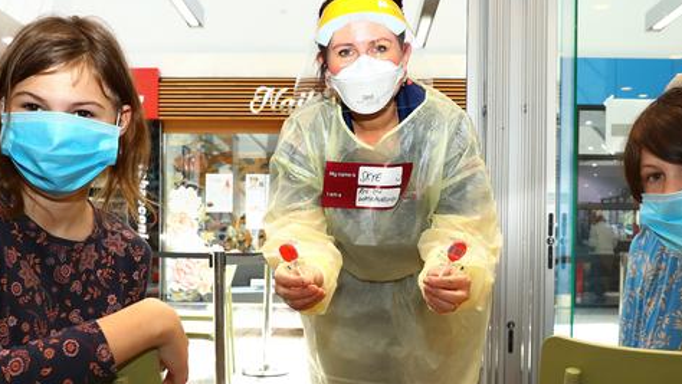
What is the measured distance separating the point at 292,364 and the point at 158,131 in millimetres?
3994

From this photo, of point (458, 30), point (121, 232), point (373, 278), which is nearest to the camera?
point (121, 232)

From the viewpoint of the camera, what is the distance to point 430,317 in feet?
6.20

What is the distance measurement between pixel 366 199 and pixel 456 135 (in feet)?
0.86

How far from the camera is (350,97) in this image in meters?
1.82

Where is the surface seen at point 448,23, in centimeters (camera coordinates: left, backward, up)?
(-110, -812, 172)

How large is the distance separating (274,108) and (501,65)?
16.5ft

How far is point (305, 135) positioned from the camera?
1865mm

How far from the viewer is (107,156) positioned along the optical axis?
50.8 inches

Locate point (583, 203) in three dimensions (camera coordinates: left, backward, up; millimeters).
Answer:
(-916, -2975, -43)

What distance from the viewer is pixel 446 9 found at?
7.68m

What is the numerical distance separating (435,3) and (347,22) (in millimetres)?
4735

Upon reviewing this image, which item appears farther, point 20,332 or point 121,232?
point 121,232

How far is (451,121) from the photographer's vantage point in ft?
6.04

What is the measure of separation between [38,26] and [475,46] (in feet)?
11.2

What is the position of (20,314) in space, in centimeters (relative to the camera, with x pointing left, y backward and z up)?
(46, -114, -17)

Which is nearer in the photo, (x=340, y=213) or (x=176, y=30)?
(x=340, y=213)

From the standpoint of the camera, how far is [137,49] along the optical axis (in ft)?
29.2

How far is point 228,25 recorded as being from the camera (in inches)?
328

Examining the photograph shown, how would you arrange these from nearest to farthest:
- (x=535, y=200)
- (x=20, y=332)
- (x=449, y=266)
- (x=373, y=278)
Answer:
(x=20, y=332), (x=449, y=266), (x=373, y=278), (x=535, y=200)

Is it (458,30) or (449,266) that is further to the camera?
(458,30)

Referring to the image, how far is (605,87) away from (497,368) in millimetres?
1915

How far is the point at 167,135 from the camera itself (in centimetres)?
939
